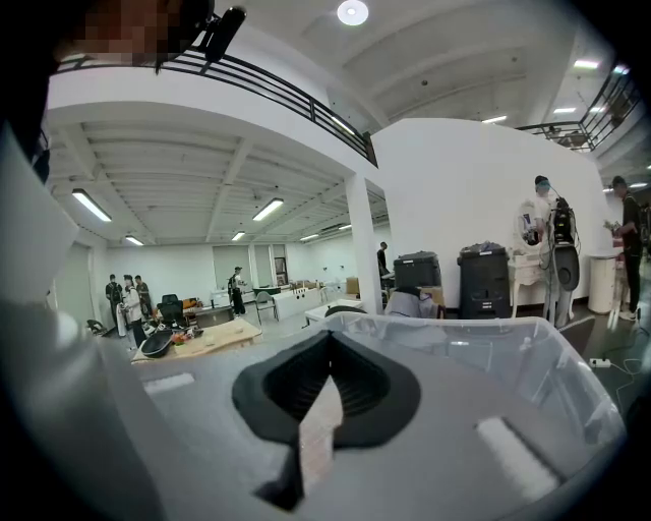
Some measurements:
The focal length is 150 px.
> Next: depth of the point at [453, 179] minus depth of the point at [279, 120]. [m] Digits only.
0.69
